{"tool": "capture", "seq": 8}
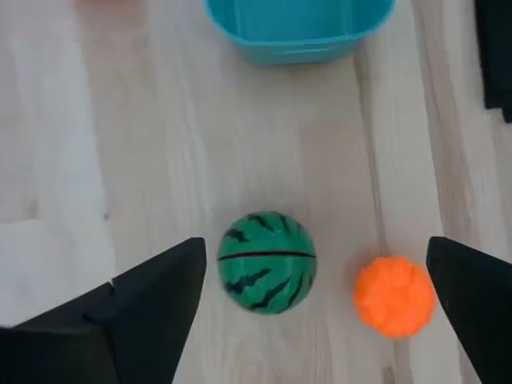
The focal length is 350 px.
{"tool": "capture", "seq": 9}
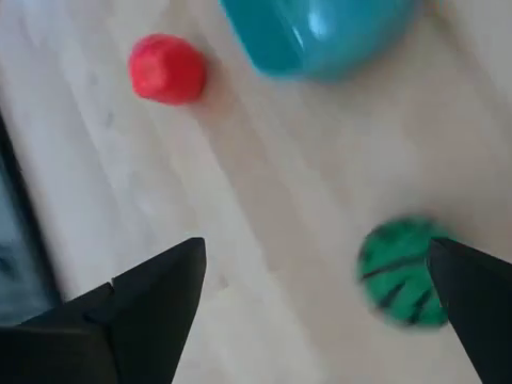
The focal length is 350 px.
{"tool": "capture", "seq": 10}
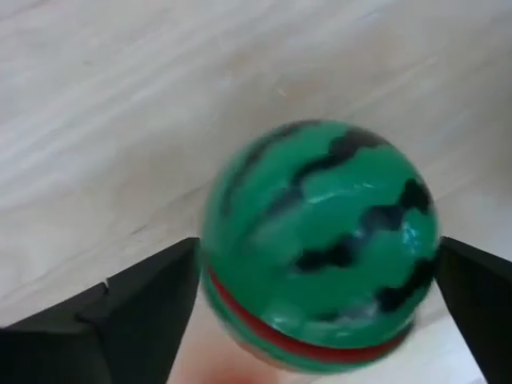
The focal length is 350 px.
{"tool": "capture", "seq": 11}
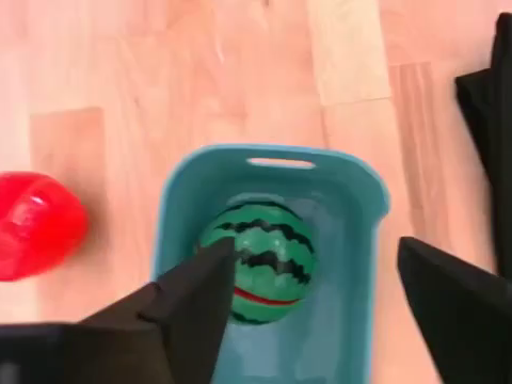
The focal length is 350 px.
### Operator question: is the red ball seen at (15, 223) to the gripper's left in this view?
yes

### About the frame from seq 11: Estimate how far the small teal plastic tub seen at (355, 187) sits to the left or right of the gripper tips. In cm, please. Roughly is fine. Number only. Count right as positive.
2

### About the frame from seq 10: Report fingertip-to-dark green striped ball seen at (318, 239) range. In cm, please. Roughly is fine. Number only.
3

